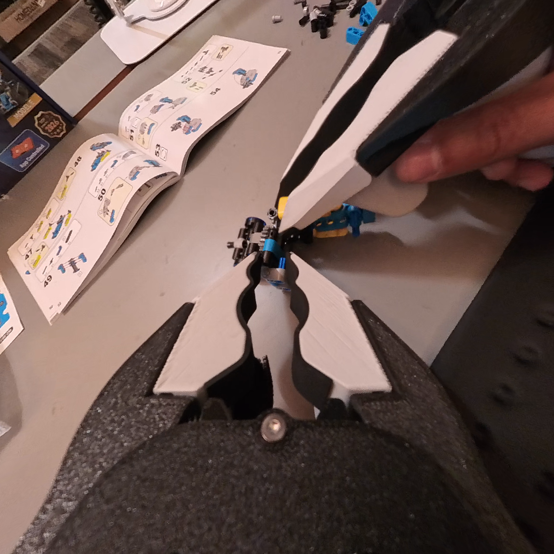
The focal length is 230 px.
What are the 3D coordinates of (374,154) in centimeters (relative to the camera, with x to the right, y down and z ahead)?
(3.7, -4.7, 8.9)

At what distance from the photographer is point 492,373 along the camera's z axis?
0.110 meters

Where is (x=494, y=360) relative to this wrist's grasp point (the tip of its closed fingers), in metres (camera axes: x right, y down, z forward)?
(0.105, 0.055, -0.041)

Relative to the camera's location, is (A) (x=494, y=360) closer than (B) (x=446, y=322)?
Yes

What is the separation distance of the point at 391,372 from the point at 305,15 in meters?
0.375

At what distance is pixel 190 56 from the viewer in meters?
0.301

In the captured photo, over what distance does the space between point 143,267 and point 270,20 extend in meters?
0.328

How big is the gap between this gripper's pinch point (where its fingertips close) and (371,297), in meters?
0.069

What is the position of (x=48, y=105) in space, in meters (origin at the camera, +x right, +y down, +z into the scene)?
(-0.284, -0.213, 0.288)

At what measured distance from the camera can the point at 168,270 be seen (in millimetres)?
204

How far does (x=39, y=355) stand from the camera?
210mm

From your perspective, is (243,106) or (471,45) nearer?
(471,45)

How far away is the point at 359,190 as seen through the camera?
0.104m

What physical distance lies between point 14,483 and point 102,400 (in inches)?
9.11

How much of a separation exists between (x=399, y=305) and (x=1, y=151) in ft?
1.530

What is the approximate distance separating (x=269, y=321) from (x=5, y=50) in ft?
13.289

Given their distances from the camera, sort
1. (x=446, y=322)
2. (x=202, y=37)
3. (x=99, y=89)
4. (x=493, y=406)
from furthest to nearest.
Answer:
1. (x=99, y=89)
2. (x=202, y=37)
3. (x=446, y=322)
4. (x=493, y=406)

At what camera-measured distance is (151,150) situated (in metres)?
0.252

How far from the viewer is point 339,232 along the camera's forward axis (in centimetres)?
16.4

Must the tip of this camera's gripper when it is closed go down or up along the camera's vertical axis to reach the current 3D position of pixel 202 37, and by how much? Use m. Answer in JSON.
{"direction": "up", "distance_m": 0.304}

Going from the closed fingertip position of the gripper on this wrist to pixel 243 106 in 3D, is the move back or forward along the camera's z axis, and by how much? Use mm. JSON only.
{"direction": "forward", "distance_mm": 93}

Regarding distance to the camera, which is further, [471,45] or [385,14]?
[385,14]

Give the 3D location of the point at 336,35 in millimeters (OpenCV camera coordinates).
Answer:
(62, -253, 243)

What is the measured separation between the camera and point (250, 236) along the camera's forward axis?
0.159 meters

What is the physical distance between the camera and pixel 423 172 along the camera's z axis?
0.098m

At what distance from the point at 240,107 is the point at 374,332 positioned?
26.8 cm

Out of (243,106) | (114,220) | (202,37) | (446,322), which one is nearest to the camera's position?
(446,322)
